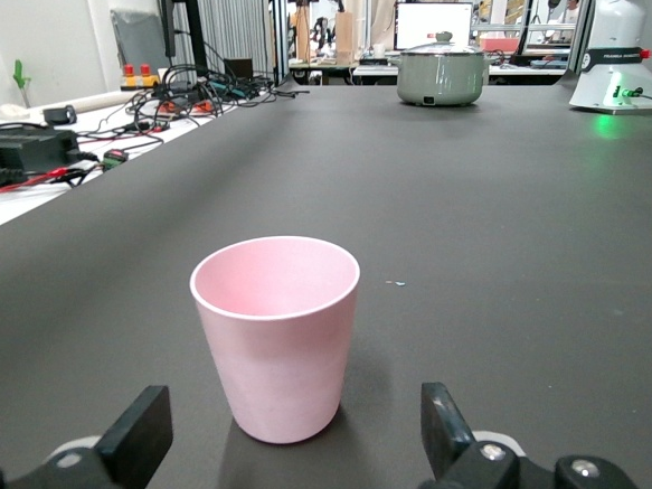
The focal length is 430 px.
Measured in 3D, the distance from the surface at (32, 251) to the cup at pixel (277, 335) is 0.356 m.
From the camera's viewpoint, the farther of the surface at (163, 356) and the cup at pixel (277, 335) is the surface at (163, 356).
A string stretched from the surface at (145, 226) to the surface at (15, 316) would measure 0.168 m.
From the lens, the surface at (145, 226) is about 0.458 m away.
